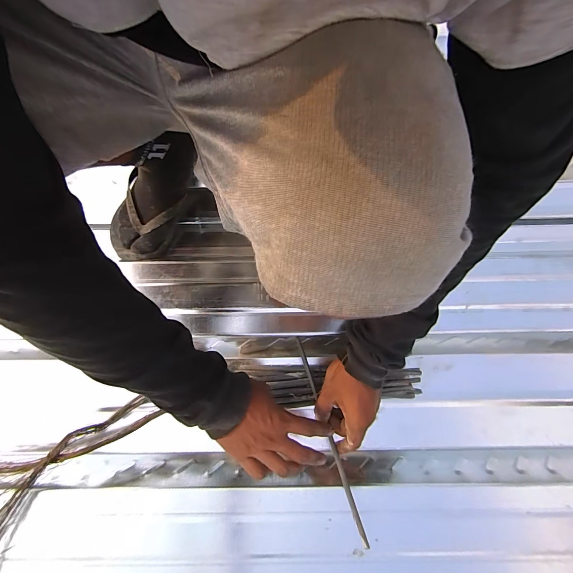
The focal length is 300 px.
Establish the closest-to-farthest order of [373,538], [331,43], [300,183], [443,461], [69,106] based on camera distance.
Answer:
1. [300,183]
2. [331,43]
3. [69,106]
4. [373,538]
5. [443,461]

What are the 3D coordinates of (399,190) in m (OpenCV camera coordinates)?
(0.051, -0.044, 0.138)

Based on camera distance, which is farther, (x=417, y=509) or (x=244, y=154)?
(x=417, y=509)

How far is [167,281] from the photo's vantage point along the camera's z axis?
48.7 cm

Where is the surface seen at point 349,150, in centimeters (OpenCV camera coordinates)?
(3.0, -6.4, 14.3)

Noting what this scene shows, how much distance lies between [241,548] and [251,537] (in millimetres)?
18

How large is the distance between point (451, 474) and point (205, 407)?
0.377 metres

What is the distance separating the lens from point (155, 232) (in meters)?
0.511

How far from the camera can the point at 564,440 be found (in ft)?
1.555

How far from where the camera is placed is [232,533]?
1.366 ft

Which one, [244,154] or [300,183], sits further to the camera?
[244,154]

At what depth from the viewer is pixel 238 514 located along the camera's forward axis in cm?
42.0

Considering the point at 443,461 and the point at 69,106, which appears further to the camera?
the point at 443,461

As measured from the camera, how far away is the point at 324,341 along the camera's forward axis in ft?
1.562

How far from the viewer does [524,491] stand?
1.386 ft

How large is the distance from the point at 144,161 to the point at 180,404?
35.4 centimetres

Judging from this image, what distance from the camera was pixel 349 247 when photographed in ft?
0.471

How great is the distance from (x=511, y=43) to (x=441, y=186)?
0.133 metres

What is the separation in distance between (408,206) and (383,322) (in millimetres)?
253

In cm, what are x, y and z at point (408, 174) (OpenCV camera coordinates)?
(5.6, -5.1, 13.8)

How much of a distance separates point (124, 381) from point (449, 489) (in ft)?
1.494

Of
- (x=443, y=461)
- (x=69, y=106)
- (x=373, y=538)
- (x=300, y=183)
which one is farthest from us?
(x=443, y=461)

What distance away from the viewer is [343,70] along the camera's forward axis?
0.532 feet
